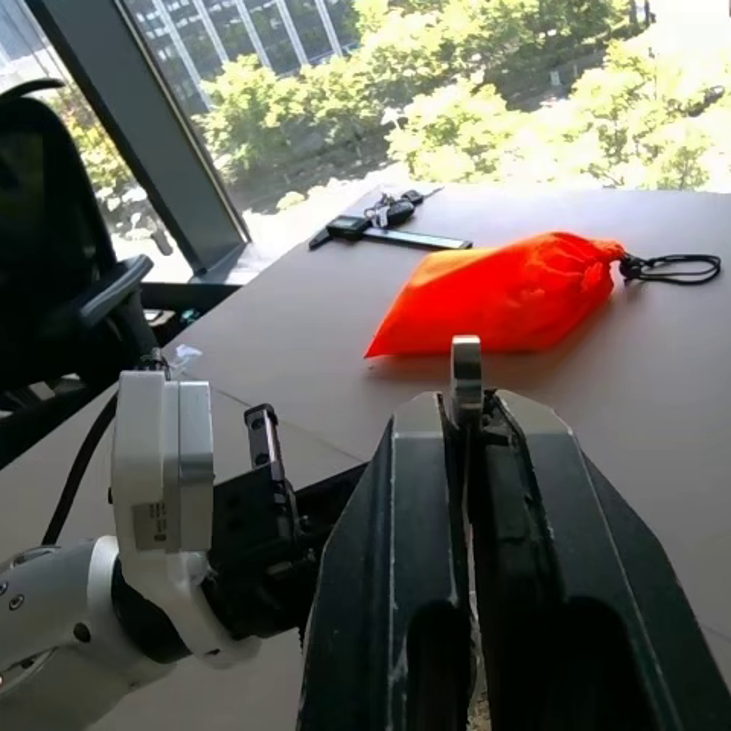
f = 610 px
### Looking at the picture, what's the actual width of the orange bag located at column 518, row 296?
79 mm

